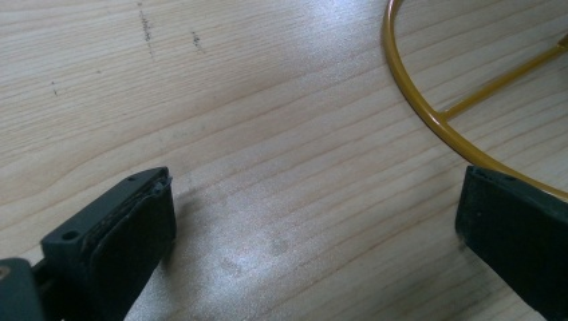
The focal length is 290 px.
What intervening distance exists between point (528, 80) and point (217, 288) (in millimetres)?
170

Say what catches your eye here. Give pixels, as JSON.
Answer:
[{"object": "yellow wire ring", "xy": [430, 117]}]

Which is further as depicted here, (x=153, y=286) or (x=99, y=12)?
(x=99, y=12)

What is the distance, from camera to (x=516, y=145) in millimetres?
126

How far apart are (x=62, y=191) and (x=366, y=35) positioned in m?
0.162

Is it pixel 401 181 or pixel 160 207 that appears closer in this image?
pixel 160 207

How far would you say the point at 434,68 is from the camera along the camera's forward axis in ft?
0.474

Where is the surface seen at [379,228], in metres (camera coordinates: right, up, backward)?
(0.037, -0.026, -0.113)

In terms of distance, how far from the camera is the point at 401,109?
0.135m

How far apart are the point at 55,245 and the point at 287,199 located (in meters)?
0.078

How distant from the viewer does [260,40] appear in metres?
0.154

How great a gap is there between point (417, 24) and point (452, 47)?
22 millimetres

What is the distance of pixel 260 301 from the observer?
103 mm

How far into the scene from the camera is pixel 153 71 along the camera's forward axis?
0.478 ft

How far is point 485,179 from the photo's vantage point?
0.263 ft

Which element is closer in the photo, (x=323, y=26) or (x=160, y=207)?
(x=160, y=207)

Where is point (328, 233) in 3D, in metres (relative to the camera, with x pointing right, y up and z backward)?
(0.017, -0.028, -0.112)

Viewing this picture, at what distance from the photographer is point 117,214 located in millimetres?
64
